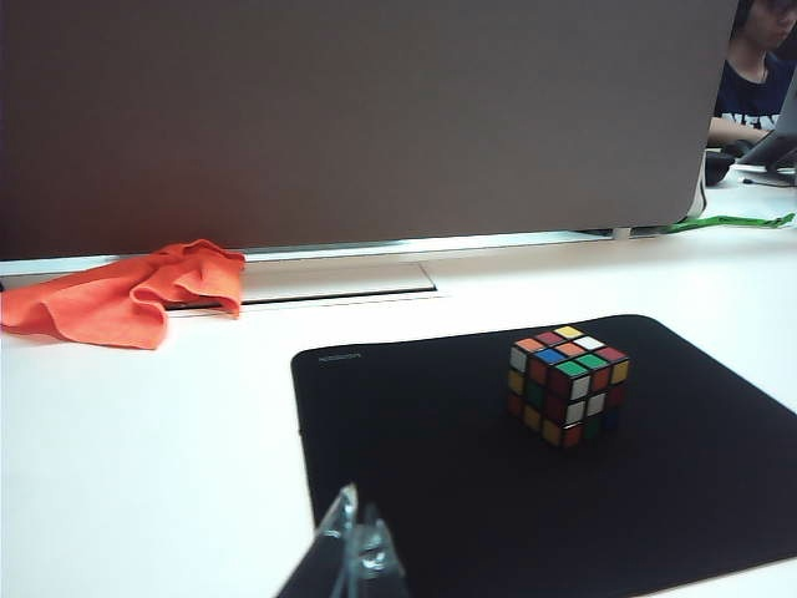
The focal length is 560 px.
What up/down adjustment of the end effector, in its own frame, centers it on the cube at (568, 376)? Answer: 13.8 cm down.
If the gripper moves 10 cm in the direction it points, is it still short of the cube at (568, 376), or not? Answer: Yes.
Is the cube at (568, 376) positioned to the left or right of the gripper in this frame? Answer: Right.
